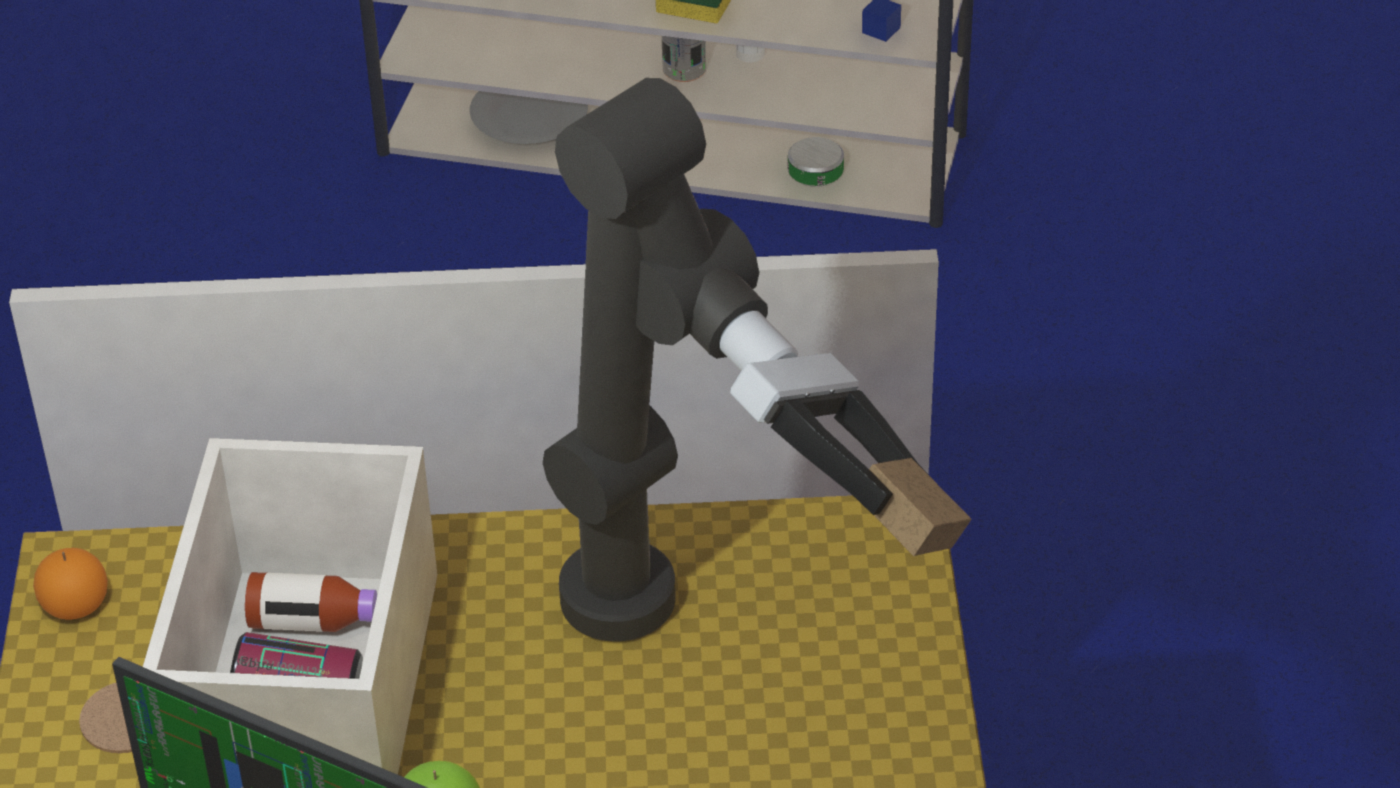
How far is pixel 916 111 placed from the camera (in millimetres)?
4339

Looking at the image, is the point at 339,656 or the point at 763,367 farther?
the point at 339,656

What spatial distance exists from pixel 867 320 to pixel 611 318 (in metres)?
0.547

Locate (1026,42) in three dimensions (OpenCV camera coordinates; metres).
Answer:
(0.523, -0.563, 4.720)

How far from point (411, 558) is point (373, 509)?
0.103m

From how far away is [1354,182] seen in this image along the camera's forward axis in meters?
4.442

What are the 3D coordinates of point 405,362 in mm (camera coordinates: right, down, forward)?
(-300, -32, 3000)

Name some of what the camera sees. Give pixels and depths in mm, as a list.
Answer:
- box [918,508]: 2337 mm

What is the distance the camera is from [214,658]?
2.739 m

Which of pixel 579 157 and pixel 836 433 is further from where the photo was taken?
pixel 836 433

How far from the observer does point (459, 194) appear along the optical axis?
446.0 centimetres

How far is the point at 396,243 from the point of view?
4.377 meters

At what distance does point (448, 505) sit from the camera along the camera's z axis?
3.140 metres

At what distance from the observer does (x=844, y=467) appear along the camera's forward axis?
2.358 metres

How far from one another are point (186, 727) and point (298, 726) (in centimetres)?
45.7

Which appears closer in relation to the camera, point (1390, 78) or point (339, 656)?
point (339, 656)

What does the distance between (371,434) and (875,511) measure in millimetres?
864

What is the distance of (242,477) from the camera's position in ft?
9.025
